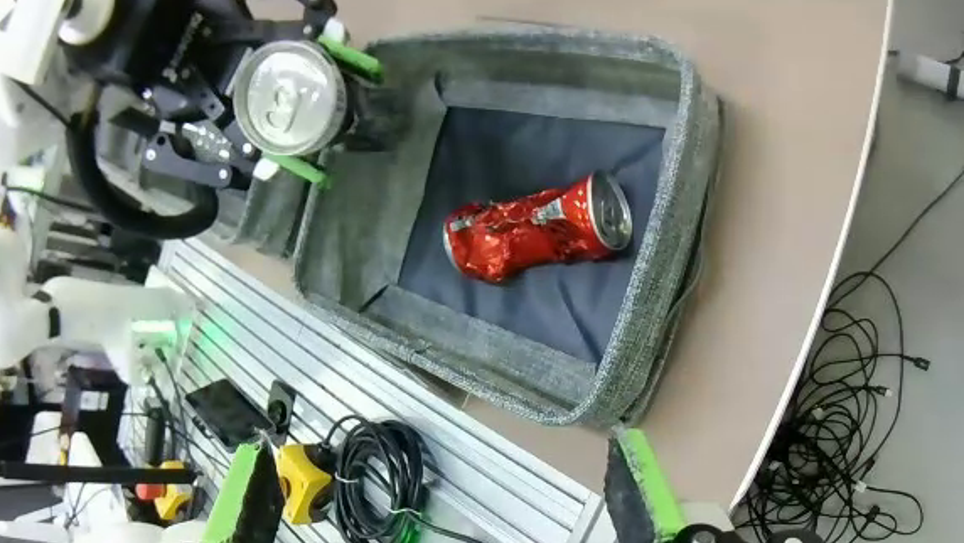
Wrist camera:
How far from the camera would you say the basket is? approximately 31.8 cm
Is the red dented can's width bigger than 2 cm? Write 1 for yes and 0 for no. 1
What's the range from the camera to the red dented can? approximately 39.6 cm
